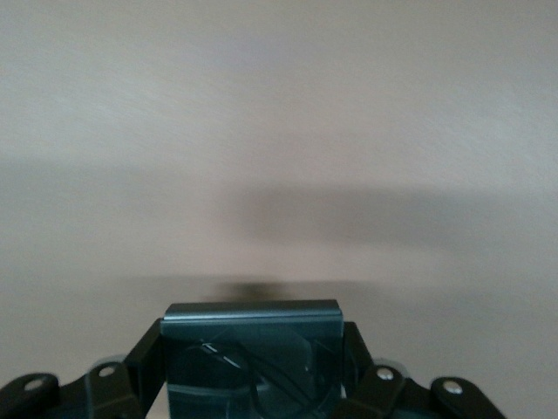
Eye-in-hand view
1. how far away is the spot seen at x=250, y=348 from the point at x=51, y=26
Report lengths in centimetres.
18.3 centimetres.
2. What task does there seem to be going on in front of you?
No clear task can be made out, as the view shows just your gripper close to a plain pale surface.
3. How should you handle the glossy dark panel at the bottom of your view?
Treat it gently and avoid scraping it, since its shiny face could get scratched.
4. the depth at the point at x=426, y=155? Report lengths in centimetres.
17.9 centimetres.
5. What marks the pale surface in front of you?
Soft, blurry grey shadows
